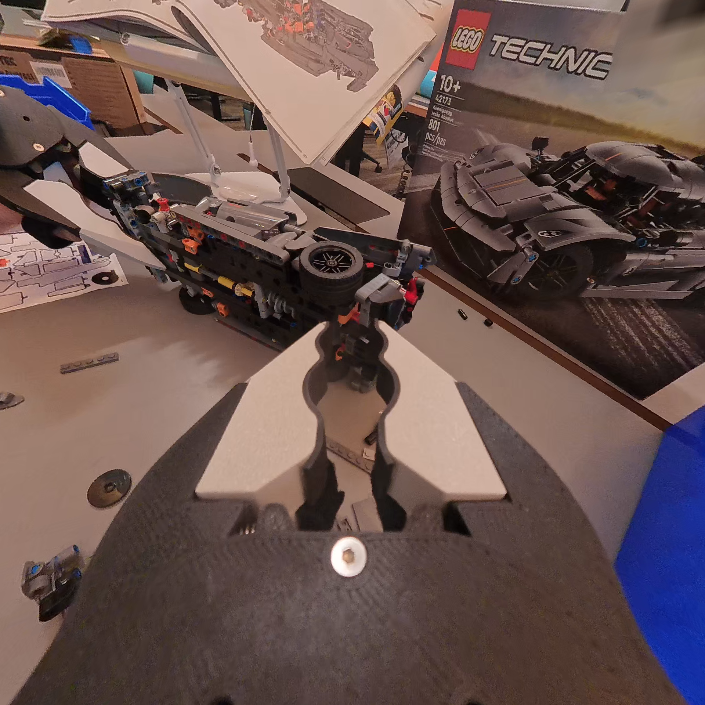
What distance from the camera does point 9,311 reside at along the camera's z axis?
0.285m

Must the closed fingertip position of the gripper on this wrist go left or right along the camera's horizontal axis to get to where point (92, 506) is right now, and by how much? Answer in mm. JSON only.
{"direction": "left", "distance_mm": 168}

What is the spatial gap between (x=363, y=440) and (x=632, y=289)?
295mm

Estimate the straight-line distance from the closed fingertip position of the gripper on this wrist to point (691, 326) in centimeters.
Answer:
32.3

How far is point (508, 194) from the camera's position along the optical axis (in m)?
0.334

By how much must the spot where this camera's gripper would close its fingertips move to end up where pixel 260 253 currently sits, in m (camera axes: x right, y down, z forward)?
(-0.063, -0.052, 0.048)

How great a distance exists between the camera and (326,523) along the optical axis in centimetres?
19.8

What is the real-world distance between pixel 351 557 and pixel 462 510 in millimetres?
24

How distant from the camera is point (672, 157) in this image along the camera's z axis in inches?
9.18

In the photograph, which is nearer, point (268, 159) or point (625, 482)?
point (625, 482)

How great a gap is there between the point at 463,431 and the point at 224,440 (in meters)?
0.062

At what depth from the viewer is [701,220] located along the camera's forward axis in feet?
0.772

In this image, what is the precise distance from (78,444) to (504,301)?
0.457m

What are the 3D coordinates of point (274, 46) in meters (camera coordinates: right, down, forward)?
(-0.084, -0.330, 0.319)

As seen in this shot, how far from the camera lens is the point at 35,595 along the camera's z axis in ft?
0.470

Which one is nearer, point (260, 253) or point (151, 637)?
point (151, 637)

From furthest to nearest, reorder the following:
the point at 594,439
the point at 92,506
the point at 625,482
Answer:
1. the point at 594,439
2. the point at 625,482
3. the point at 92,506

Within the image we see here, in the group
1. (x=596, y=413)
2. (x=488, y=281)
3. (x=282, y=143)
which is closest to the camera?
(x=596, y=413)

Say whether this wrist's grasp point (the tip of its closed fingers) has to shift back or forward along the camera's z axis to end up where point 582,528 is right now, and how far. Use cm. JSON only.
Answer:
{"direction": "back", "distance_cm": 9.5}

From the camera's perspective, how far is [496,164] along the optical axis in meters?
0.331

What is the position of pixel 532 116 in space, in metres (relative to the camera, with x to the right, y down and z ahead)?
(0.176, -0.231, 0.289)

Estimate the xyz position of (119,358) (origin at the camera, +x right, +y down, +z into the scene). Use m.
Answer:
(-0.211, 0.005, 0.268)

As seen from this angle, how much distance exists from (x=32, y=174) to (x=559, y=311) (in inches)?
20.26

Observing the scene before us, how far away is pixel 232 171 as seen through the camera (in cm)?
58.6

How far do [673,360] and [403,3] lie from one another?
472 millimetres

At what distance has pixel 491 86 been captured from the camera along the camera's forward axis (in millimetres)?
305

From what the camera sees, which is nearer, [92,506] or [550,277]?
[92,506]
